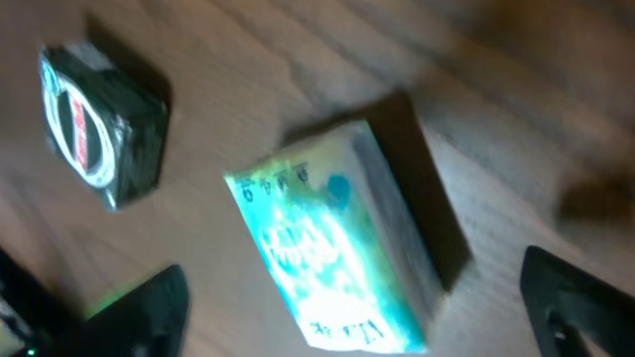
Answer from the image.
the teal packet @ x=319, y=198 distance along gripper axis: 20 millimeters
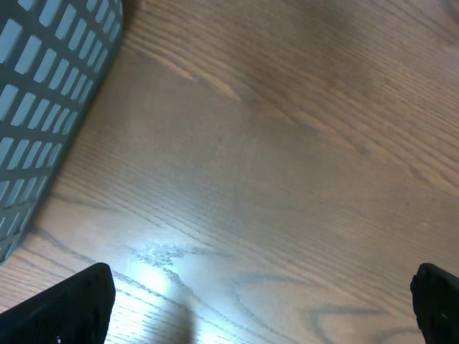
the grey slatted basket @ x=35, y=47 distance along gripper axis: 159 millimeters
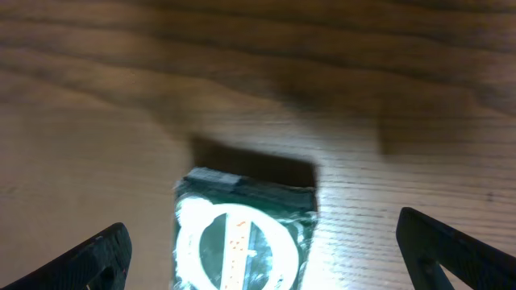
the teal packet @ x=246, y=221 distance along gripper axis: 16 millimeters
